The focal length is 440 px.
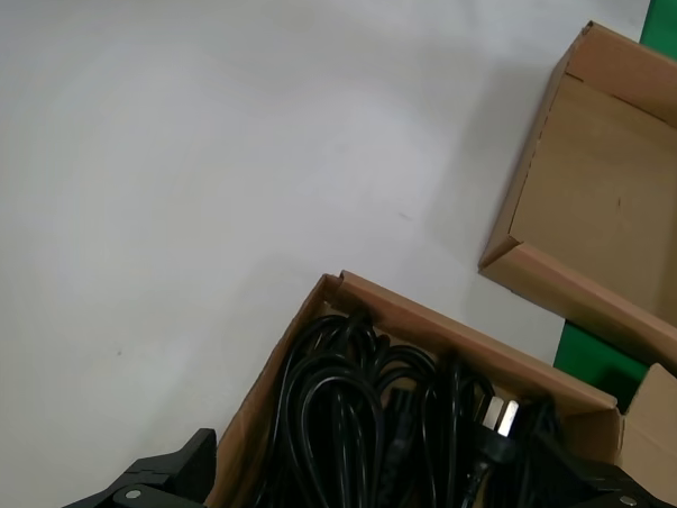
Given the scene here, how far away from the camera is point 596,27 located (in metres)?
0.37

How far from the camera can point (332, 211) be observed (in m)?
0.33

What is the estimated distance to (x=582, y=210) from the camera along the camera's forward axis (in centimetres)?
36.0

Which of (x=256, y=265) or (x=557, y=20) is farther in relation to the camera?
(x=557, y=20)

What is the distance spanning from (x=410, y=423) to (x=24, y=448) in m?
0.22

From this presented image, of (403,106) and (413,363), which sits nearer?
(413,363)

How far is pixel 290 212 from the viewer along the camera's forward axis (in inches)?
12.78

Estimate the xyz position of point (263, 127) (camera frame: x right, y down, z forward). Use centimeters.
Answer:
(-5.9, -10.0, 34.9)

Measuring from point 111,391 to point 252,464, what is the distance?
96 mm

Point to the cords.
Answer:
(356, 432)

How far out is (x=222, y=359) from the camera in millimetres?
281

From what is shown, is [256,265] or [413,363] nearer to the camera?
[413,363]

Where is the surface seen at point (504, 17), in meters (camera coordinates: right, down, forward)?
(0.168, -0.239, 0.437)

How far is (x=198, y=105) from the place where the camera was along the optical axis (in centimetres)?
34.8

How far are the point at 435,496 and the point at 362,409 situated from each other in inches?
2.58

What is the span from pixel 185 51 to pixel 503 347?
0.34 metres

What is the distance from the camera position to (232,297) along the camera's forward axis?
29.6 cm

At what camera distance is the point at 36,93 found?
33.2cm
